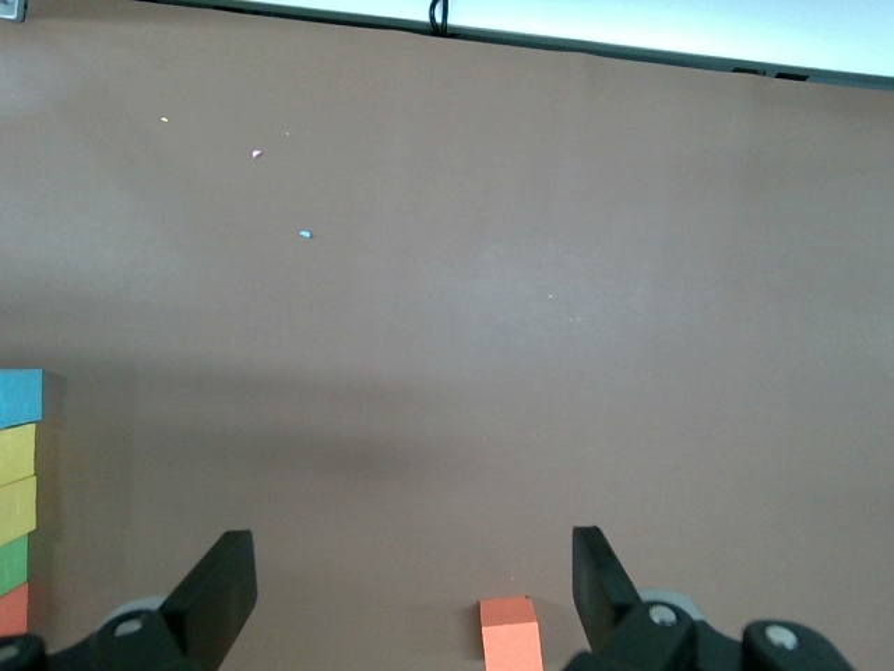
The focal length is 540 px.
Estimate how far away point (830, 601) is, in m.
0.625
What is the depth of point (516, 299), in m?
0.619
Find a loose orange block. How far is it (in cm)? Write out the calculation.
Location: (510, 632)
Opposite edges: (482, 637), (539, 632)
Size in the image = √((539 − 482)² + (637 − 632)²) = 57 px
Physical size ≈ 6.1 cm
Depth = focal length × physical size / size in the image = 540 × 6.1 / 57 = 57.8 cm
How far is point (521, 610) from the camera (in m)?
0.598
